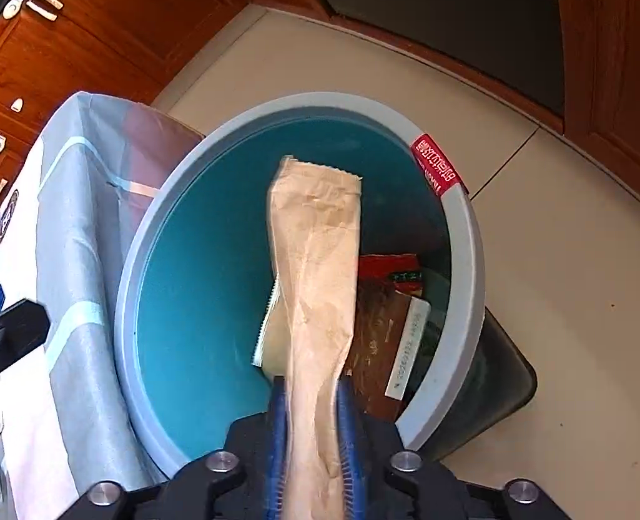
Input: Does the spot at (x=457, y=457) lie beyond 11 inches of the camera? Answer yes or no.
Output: Yes.
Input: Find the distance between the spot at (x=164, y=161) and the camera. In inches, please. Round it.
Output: 17 inches.
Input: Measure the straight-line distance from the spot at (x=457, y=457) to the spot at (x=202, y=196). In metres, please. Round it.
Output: 0.46 metres.
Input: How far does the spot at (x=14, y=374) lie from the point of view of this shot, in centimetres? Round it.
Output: 21 centimetres.
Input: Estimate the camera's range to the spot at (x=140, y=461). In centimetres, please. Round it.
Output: 14 centimetres.
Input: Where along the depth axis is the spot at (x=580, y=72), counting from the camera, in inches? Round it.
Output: 13 inches.
